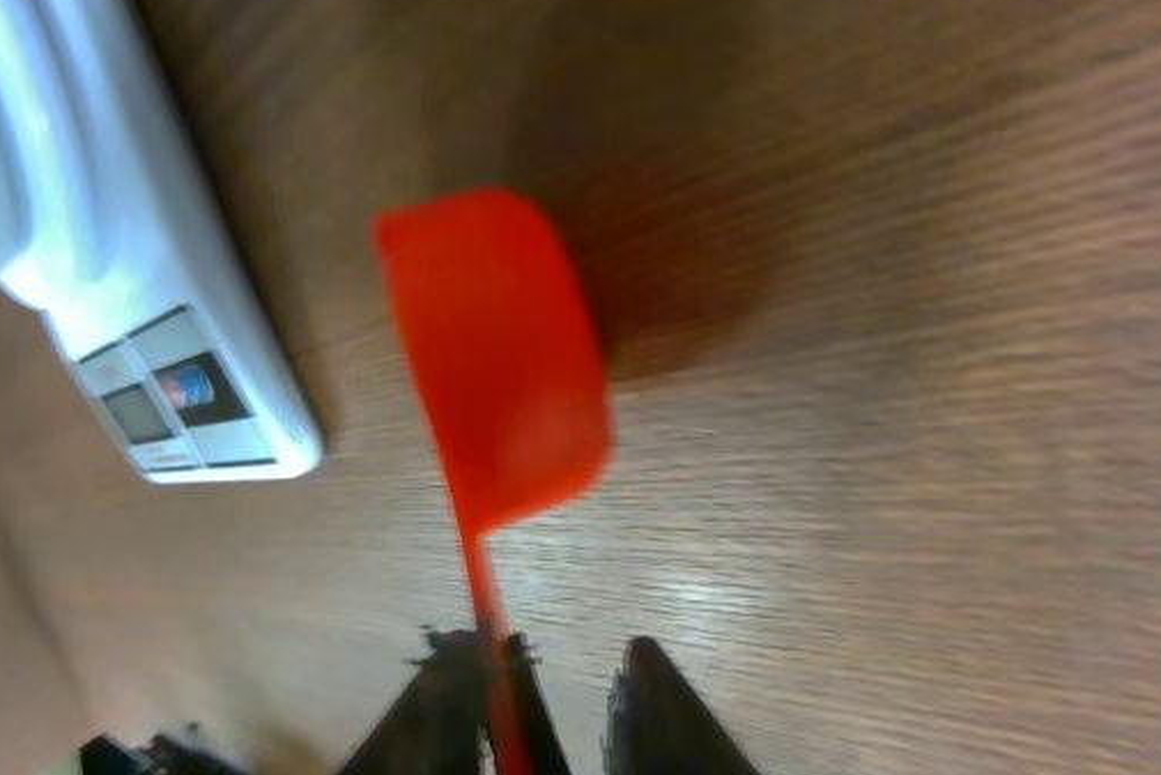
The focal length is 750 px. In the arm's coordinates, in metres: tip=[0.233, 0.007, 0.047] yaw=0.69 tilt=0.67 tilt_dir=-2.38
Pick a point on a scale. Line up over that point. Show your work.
Scale: at (17, 178)
Going straight down, the gripper lands at: (766, 468)
Offset right in the image: about -0.224 m
Offset up in the image: about 0.032 m
Image right, in the arm's axes = (cos(yaw), sin(yaw)) = (cos(0.69), sin(0.69)) = (0.771, 0.637)
Image up, in the arm's axes = (-sin(yaw), cos(yaw)) = (-0.637, 0.771)
Move = offset right * image right + offset up * image up = -0.224 * (0.771, 0.637) + 0.032 * (-0.637, 0.771) = (-0.193, -0.118) m
Goal = tip + move = (0.233, 0.007) + (-0.193, -0.118) = (0.040, -0.111) m
Distance to move = sqrt((-0.193)^2 + (-0.118)^2) = 0.226 m
Lined up before the move (within 0.02 m)? 0.226 >= 0.02, so no
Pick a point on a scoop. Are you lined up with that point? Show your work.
Scoop: at (490, 316)
Going straight down, the gripper lands at: (766, 468)
Offset right in the image: about -0.031 m
Offset up in the image: about 0.035 m
Image right, in the arm's axes = (cos(yaw), sin(yaw)) = (cos(0.69), sin(0.69)) = (0.771, 0.637)
Image up, in the arm's axes = (-sin(yaw), cos(yaw)) = (-0.637, 0.771)
Move = offset right * image right + offset up * image up = -0.031 * (0.771, 0.637) + 0.035 * (-0.637, 0.771) = (-0.046, 0.007) m
Goal = tip + move = (0.233, 0.007) + (-0.046, 0.007) = (0.187, 0.014) m
Distance to move = sqrt((-0.046)^2 + 0.007^2) = 0.047 m
Lined up (within 0.02 m)? 0.047 >= 0.02, so no
